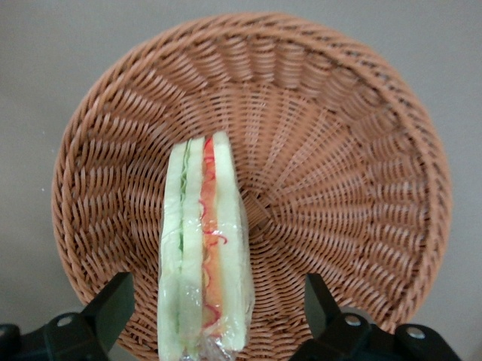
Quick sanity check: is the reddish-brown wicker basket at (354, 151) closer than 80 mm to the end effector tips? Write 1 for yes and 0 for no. 0
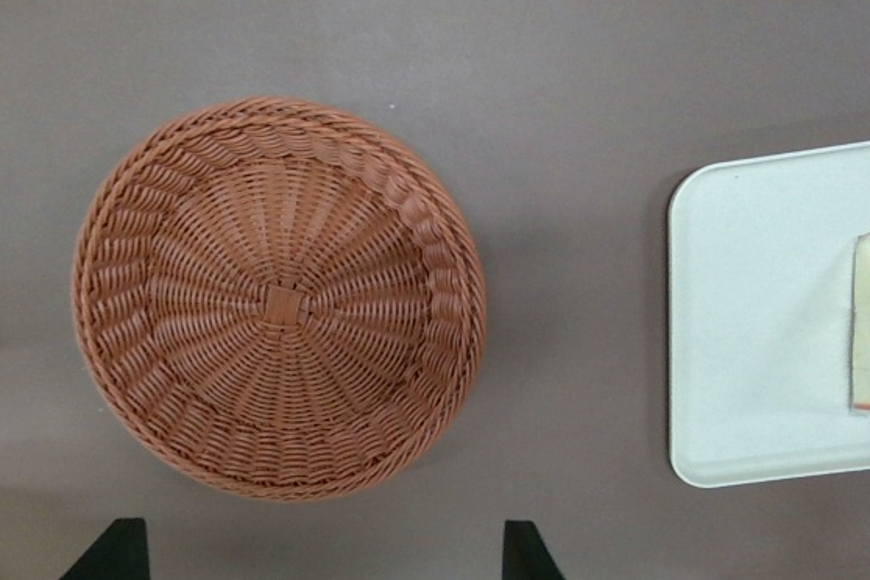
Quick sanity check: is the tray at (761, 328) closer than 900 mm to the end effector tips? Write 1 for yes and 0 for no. 1
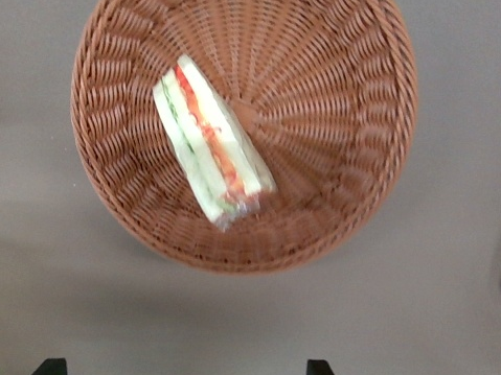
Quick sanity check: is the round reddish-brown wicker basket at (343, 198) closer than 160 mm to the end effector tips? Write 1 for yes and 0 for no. 0
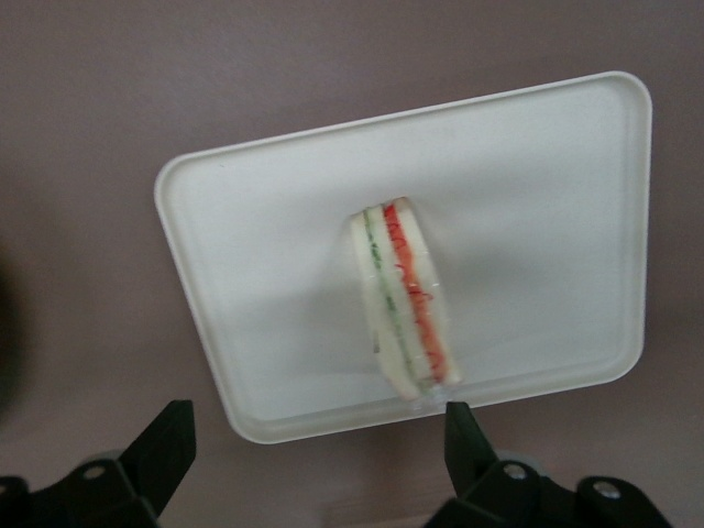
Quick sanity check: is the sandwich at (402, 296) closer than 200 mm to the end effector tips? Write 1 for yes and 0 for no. 1
